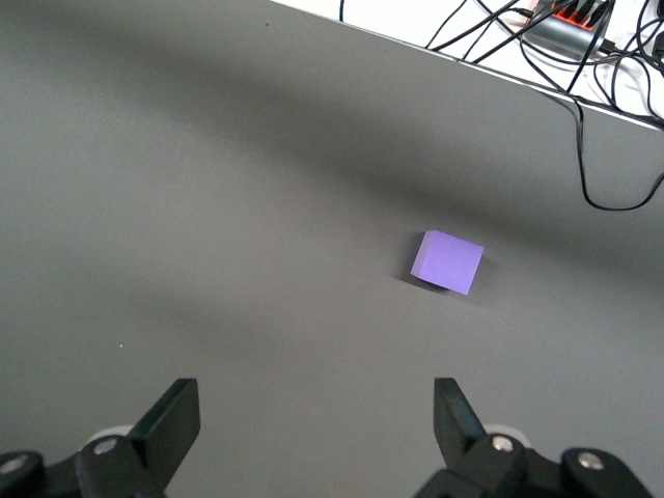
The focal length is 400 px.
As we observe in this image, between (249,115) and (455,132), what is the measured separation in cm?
27.6

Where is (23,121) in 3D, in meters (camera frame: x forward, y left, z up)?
(0.548, 0.429, 0.177)

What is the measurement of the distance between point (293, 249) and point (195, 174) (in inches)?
6.54

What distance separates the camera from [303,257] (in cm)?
53.5

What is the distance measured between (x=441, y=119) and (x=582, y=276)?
277 mm

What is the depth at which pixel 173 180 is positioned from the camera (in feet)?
1.774

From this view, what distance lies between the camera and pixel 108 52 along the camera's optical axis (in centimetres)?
54.4

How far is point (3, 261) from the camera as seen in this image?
1.799 feet

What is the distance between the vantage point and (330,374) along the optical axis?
53.4 cm

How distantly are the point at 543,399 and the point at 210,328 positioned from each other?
45.2 cm

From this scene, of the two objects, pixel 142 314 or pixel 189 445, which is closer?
pixel 189 445

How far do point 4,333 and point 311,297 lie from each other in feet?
1.404

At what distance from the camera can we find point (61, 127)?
54.6cm

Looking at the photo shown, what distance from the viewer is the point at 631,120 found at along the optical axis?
1.710ft

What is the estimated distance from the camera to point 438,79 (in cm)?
52.9

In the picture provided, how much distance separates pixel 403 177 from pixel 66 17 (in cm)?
51.0

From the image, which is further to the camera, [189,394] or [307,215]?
[307,215]

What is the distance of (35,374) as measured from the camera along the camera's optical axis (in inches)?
21.53

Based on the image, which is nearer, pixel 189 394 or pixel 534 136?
pixel 189 394

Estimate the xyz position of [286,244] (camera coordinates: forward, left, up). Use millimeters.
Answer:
(536, 64, 8)

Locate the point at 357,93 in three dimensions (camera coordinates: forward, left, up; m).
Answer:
(0.533, -0.030, 0.208)
